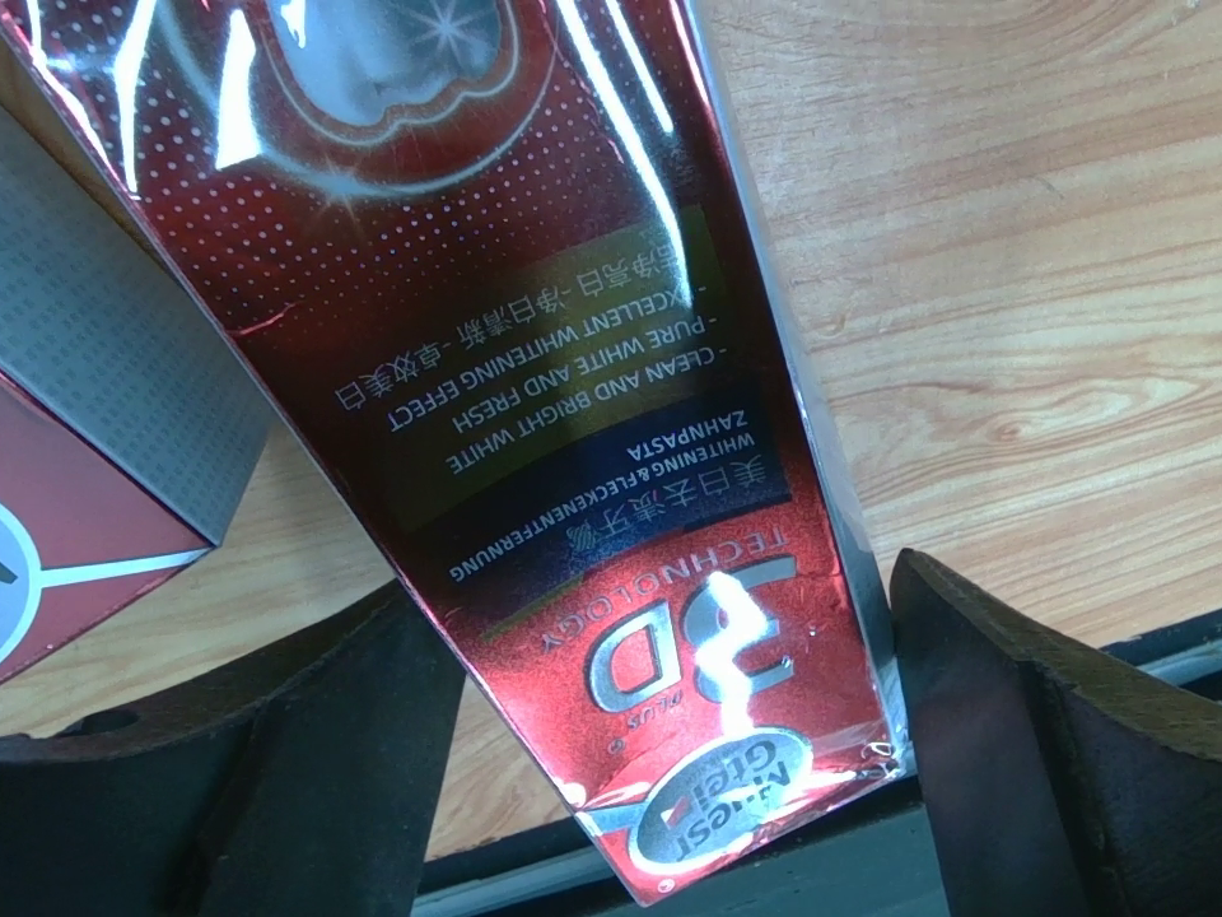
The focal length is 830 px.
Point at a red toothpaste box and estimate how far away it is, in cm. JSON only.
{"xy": [68, 415], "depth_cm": 8.5}
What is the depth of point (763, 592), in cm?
11.7
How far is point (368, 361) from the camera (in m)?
0.09
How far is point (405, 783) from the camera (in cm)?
10.9
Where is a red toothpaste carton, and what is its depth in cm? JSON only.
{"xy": [429, 180], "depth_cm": 8.1}
